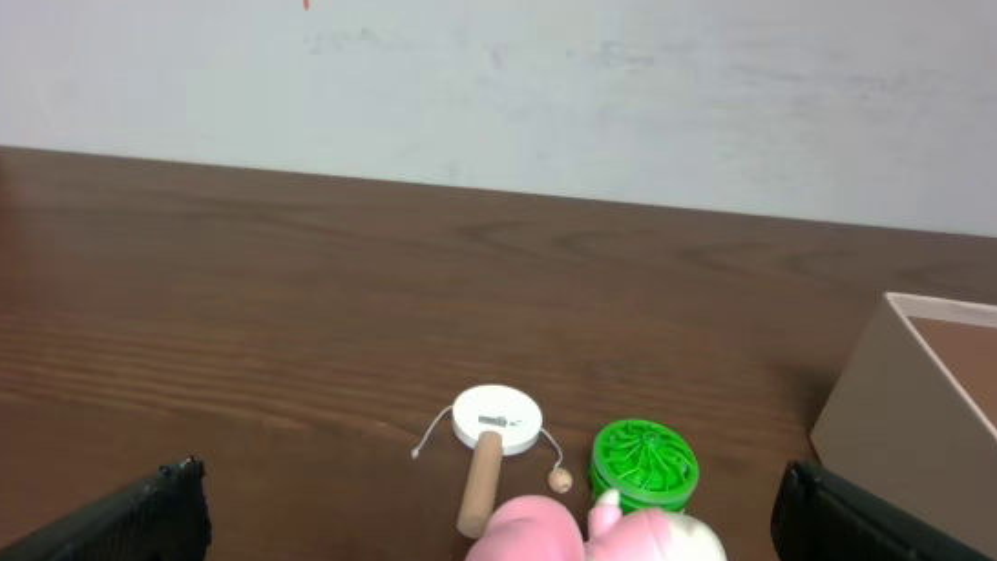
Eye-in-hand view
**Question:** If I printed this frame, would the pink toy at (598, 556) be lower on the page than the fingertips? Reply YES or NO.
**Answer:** YES

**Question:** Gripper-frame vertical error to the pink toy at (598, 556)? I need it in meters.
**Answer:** down by 0.126

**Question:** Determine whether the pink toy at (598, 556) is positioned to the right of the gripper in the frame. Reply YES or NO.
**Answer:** YES

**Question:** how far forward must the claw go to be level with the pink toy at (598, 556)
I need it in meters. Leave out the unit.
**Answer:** 0.090

